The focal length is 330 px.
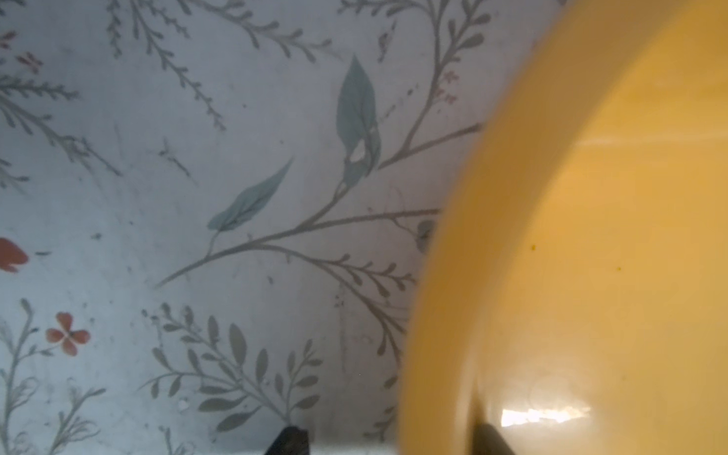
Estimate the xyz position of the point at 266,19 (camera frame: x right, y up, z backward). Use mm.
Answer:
(-24, 48, -88)

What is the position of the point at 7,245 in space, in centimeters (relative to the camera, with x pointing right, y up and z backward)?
(-9.9, -0.5, -9.9)

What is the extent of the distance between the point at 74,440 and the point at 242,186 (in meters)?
0.09

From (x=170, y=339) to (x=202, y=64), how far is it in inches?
2.79

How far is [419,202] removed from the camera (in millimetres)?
89

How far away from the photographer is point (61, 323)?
0.327 feet

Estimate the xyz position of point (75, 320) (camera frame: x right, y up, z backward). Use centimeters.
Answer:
(-8.3, -2.6, -9.9)

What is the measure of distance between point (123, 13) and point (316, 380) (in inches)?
4.04

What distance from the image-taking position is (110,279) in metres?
0.10

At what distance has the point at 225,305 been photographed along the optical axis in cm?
9.5

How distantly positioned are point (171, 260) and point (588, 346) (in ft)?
0.39

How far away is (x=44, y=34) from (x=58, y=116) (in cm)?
1.9

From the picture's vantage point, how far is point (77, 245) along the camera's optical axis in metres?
0.10

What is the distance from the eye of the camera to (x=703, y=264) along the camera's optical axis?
83mm

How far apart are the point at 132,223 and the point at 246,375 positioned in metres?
0.05

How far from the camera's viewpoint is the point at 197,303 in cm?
9.6

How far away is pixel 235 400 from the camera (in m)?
0.10

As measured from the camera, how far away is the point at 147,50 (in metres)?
0.09
